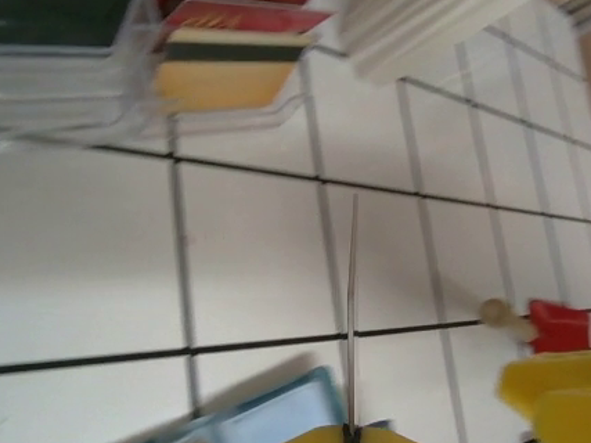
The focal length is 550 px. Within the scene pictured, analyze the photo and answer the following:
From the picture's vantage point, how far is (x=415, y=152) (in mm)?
426

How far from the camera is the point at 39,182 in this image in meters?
0.250

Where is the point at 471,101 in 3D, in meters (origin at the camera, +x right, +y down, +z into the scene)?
(0.163, -0.110, 0.500)

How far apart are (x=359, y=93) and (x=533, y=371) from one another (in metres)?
0.246

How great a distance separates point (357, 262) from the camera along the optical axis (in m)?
0.354

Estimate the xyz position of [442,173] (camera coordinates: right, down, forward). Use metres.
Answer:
(0.120, -0.039, 0.440)

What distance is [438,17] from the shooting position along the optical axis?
346 millimetres

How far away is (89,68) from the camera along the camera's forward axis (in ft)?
0.869

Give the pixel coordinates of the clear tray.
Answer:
[28,87]

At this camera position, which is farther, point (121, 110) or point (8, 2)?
point (121, 110)

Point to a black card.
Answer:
[353,310]

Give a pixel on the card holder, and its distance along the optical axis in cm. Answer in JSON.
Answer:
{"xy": [234, 90], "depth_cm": 30.8}

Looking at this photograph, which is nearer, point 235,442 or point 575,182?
point 235,442

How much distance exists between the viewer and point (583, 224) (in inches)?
22.99

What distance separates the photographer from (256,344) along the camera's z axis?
0.955 ft

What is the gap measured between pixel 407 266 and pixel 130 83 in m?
0.215

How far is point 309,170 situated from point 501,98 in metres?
0.290

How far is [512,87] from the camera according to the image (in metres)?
0.564

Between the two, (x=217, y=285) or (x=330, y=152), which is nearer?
(x=217, y=285)

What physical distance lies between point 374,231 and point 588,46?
60.0cm
